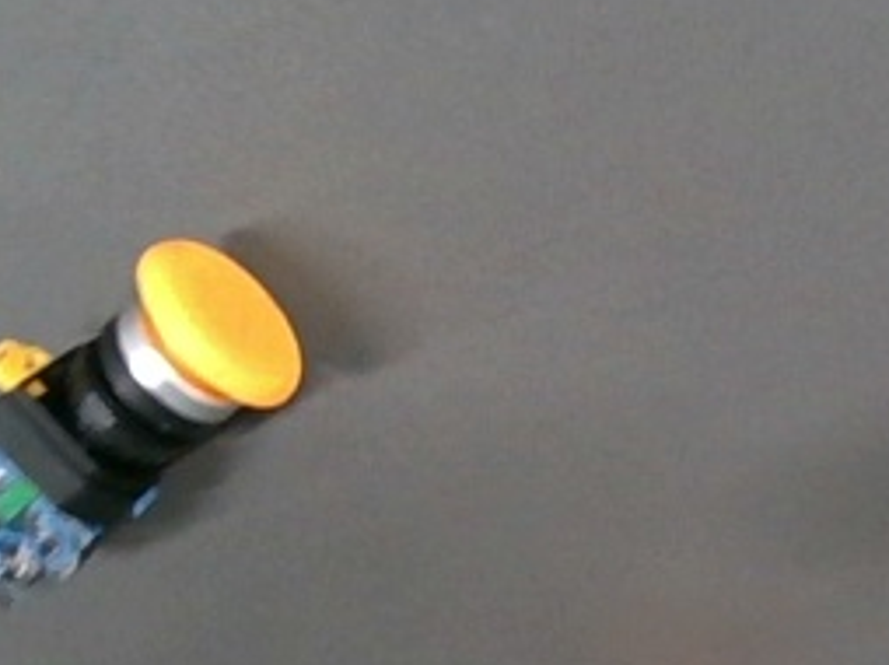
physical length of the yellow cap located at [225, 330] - 3.9 centimetres
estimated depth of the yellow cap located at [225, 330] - 26.4 centimetres
